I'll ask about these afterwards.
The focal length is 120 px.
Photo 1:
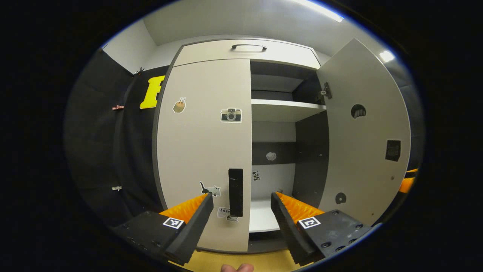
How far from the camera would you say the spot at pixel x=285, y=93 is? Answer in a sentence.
I'd say 23.2 inches.
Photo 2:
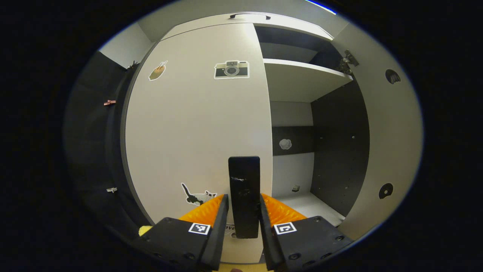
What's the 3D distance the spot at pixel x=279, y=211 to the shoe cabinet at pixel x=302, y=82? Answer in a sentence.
They're about 12.9 inches apart.
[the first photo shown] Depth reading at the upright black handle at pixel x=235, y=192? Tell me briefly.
Close to 9.3 inches.
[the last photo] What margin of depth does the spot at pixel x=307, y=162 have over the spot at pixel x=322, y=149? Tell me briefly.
By about 2.8 inches.
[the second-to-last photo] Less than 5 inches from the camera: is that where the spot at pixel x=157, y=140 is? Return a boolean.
false
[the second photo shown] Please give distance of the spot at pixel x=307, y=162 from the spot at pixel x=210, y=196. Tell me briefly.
Roughly 17.6 inches in a straight line.
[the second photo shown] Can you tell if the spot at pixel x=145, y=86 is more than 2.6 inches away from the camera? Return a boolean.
true
